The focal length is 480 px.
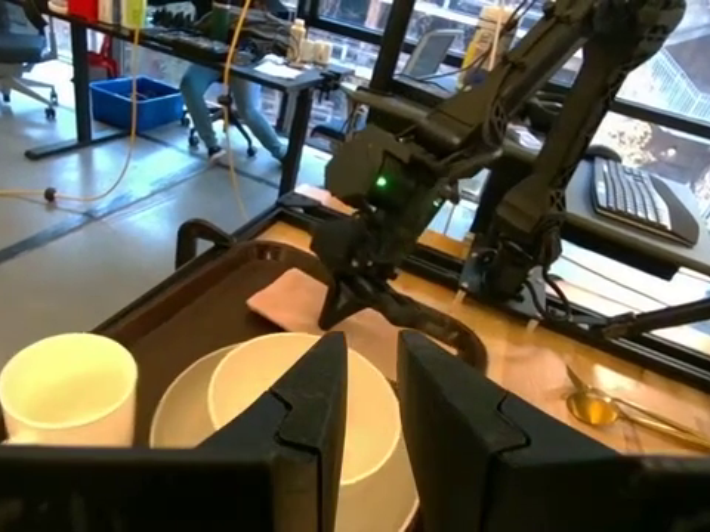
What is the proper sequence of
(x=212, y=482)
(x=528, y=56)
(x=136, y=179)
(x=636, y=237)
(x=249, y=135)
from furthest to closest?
(x=249, y=135) → (x=136, y=179) → (x=636, y=237) → (x=528, y=56) → (x=212, y=482)

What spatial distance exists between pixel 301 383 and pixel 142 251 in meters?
2.096

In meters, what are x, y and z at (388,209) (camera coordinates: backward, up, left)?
(-0.496, 0.058, -0.032)

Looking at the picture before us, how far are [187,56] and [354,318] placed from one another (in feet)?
5.455

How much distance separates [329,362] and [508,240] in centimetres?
64.6

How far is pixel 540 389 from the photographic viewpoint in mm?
588

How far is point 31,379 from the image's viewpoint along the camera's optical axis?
1.010ft

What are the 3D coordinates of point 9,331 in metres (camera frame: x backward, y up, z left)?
(-1.438, -0.212, 1.116)

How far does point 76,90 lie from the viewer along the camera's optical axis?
257.0 cm

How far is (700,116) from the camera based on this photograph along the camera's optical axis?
306.7 centimetres

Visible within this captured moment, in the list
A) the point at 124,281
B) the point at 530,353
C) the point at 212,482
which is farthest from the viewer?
the point at 124,281

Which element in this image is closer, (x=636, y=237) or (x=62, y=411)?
(x=62, y=411)

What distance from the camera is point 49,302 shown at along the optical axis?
158.9cm

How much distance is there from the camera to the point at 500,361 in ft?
2.019

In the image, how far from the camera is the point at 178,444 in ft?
1.228

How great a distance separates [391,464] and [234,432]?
0.322m

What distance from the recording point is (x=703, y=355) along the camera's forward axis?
72.3 centimetres

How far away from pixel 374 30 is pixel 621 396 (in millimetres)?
3038

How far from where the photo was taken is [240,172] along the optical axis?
2.887 meters

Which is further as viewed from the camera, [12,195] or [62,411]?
[12,195]

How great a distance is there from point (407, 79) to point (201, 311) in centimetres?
81.8

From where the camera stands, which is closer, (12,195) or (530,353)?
(530,353)

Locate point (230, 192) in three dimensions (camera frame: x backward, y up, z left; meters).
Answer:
(-2.631, 0.410, 0.704)
